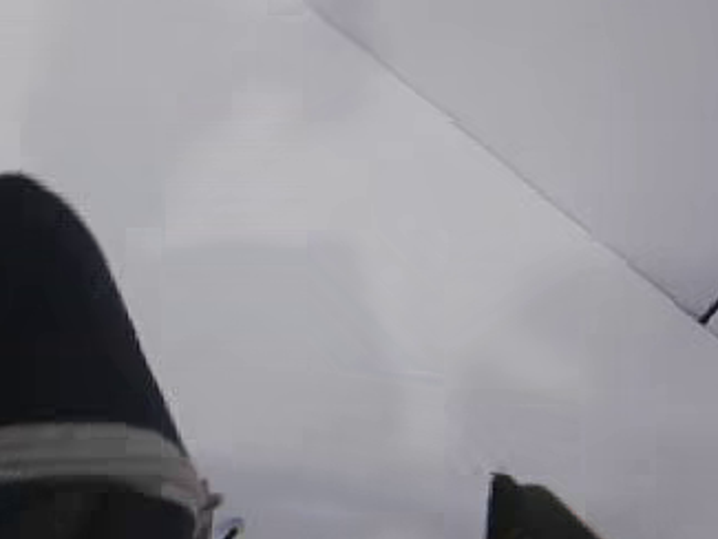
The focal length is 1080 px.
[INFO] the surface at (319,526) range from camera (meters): 0.42
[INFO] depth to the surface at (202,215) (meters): 0.51
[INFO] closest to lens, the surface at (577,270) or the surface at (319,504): surface at (319,504)
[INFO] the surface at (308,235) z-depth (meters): 0.52
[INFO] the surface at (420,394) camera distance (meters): 0.47
